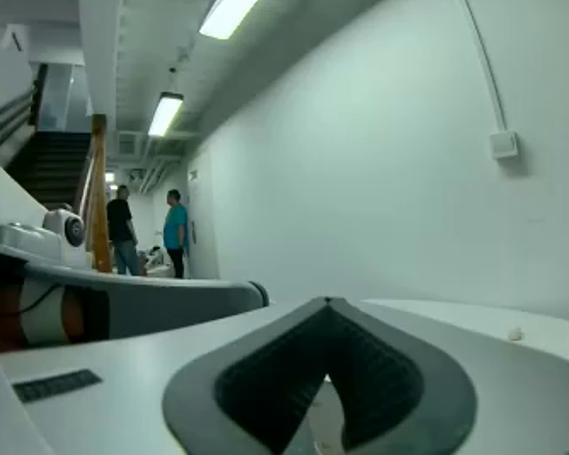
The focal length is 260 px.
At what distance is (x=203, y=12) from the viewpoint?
145.8cm

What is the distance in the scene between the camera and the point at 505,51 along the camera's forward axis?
0.555 m

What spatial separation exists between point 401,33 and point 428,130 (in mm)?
496

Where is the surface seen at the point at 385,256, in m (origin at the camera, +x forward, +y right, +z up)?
(1.176, 0.476, -0.150)

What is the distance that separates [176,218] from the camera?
4.183 meters

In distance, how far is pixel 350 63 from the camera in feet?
3.790

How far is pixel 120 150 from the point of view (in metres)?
3.901

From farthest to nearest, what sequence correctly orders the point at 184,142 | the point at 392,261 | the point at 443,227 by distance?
the point at 184,142, the point at 392,261, the point at 443,227

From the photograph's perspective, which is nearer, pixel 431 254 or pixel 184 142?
pixel 431 254

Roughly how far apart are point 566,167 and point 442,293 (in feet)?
2.227

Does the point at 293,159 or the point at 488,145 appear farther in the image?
the point at 293,159

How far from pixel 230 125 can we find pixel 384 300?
220.9cm

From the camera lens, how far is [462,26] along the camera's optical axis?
64.8 cm

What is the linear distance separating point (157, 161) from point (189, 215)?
1.219 meters

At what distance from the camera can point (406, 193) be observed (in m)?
1.029

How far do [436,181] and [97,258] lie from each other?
10.001 feet

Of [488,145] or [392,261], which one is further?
[392,261]

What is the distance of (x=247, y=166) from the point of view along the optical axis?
226.4 cm

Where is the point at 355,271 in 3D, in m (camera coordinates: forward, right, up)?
(1.361, 0.372, -0.246)

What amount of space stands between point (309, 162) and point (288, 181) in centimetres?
25.8

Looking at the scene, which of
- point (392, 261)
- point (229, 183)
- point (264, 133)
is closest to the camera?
point (392, 261)

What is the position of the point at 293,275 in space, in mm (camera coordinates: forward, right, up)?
(1871, 63, -342)

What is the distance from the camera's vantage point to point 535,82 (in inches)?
19.89
